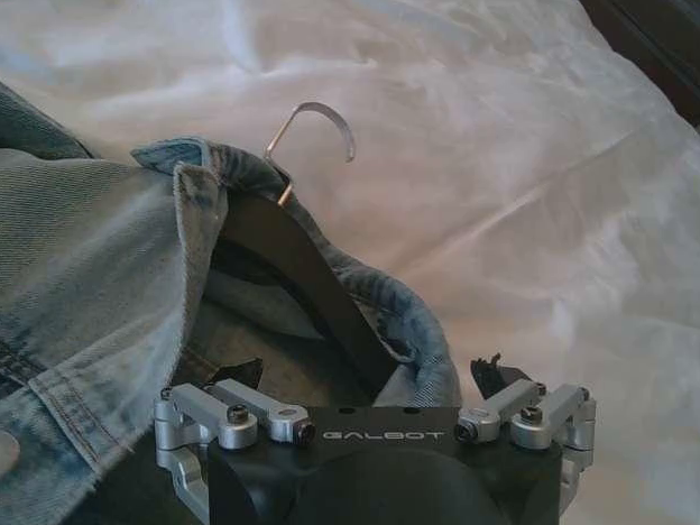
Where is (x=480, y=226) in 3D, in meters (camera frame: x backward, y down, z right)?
(-0.406, -0.033, 0.120)

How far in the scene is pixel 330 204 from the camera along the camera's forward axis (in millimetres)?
339

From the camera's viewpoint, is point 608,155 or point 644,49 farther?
point 644,49

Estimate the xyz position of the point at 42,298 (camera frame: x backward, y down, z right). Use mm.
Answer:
(-187, 16, -133)

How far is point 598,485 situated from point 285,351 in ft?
0.851

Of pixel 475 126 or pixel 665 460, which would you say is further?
pixel 475 126

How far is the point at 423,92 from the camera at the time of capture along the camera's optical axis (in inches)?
19.71

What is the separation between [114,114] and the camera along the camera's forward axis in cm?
30.0

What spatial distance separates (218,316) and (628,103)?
906 millimetres

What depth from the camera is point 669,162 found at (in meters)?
0.806

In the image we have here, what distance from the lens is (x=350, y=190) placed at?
354 mm

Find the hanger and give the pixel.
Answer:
(312, 283)

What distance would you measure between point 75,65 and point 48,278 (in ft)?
0.629

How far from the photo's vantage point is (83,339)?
0.621 feet

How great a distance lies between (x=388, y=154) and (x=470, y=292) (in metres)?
0.142

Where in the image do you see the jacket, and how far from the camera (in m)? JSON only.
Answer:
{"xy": [83, 286], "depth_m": 0.197}

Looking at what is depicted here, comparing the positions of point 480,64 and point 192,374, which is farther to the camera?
point 480,64

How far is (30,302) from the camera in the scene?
7.25 inches

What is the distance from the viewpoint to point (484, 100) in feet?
1.839
